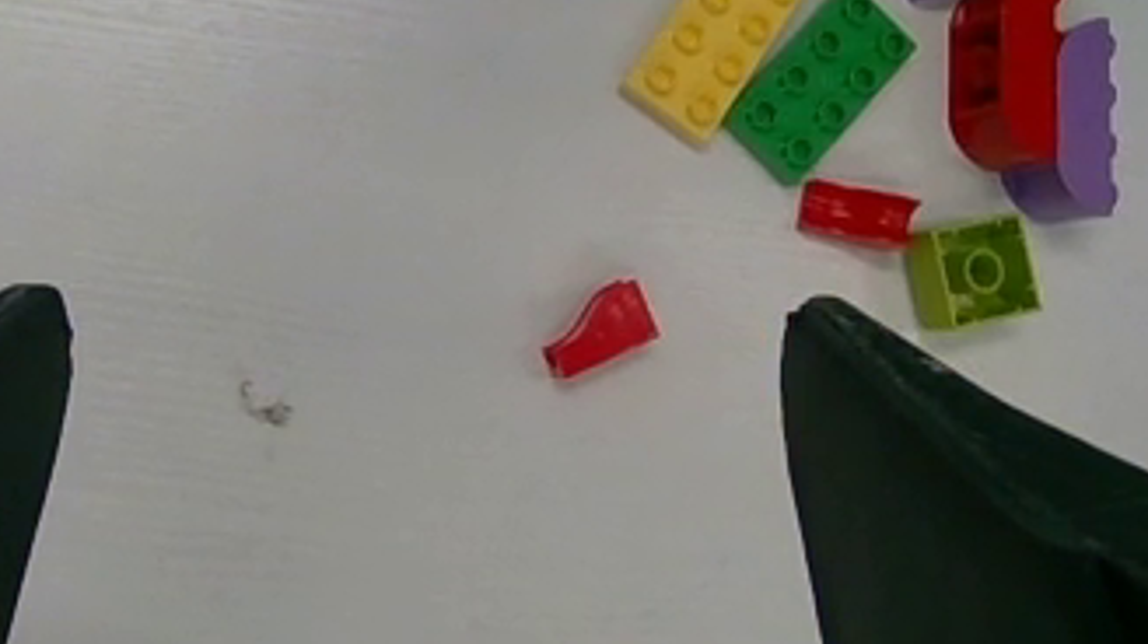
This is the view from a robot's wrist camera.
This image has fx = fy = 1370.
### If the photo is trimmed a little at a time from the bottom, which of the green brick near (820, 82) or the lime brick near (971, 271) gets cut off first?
the lime brick

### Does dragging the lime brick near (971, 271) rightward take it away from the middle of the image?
yes

